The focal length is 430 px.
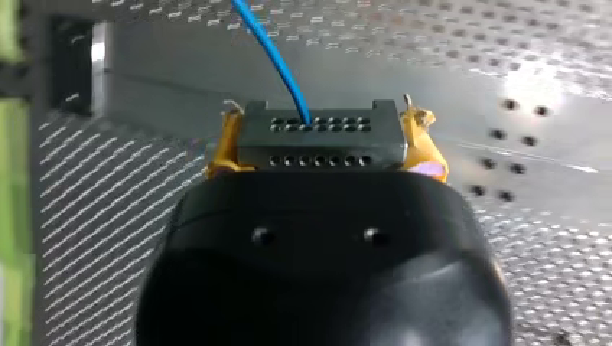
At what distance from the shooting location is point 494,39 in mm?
400

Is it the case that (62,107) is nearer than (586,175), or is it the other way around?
(586,175)

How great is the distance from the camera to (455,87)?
0.418 meters

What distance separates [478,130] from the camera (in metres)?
0.428

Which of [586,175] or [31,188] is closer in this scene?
[586,175]

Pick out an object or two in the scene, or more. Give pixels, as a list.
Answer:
- dark grey connector [322, 134]
- blue cable [274, 61]

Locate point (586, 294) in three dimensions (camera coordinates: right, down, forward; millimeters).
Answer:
(308, 128, 473)

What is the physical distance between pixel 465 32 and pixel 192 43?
0.862ft

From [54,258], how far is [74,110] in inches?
7.87

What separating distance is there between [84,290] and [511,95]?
0.545 meters

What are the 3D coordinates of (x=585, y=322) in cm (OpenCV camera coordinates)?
(31.4, 16.2, 48.5)

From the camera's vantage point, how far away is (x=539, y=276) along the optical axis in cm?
47.2

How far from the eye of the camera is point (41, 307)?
1.876ft

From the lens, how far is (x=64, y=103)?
46.9 cm

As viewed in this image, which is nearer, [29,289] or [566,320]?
[566,320]

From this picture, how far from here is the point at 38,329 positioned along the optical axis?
584mm

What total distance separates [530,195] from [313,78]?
0.251 metres

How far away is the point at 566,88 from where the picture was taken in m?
0.406
